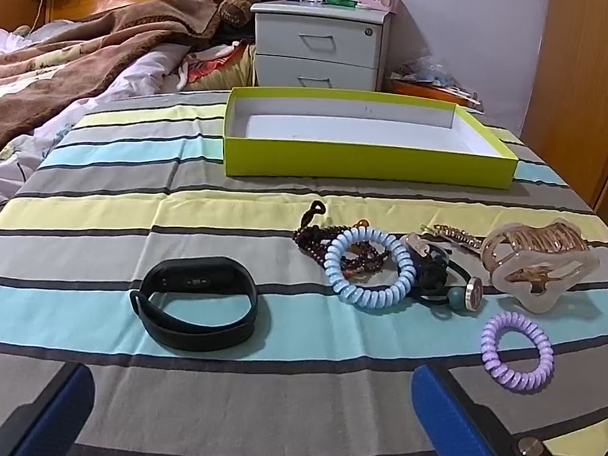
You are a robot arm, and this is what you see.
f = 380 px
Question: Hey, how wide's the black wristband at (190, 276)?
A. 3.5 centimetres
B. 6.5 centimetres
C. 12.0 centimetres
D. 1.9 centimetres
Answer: B.

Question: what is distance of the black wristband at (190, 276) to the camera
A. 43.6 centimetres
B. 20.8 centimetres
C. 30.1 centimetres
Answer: B.

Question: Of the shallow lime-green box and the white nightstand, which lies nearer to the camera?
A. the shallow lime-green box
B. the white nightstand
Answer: A.

